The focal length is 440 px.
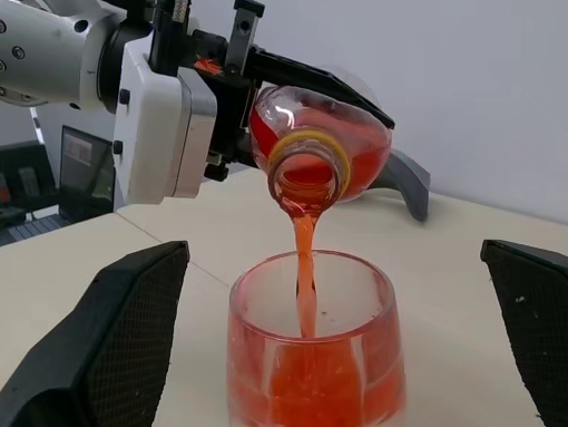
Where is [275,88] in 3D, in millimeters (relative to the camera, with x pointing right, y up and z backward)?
(-3, 49, -172)

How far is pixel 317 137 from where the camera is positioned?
0.163 meters

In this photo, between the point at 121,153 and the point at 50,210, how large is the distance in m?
0.978

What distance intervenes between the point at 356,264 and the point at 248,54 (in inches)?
4.14

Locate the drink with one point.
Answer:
(304, 280)

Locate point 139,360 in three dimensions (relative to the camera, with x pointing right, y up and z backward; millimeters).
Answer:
(-23, -24, -72)

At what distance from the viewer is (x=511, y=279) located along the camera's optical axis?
0.088 m

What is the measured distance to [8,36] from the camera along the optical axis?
0.206m

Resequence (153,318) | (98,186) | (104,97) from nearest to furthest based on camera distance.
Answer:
(153,318) < (104,97) < (98,186)

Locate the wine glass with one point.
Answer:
(313,374)

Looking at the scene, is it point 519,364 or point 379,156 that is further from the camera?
point 379,156

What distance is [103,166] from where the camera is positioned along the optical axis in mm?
934

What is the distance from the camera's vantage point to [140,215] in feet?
2.466

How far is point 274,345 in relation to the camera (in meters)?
0.161

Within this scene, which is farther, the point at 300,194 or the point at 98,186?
the point at 98,186

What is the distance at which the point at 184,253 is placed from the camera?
0.100m

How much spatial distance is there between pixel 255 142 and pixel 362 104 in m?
0.066

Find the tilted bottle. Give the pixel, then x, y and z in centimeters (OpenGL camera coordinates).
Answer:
[320,147], at (1.3, 2.4, -16.0)

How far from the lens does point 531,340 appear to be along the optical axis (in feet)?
0.266

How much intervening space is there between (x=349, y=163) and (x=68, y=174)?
95.6cm
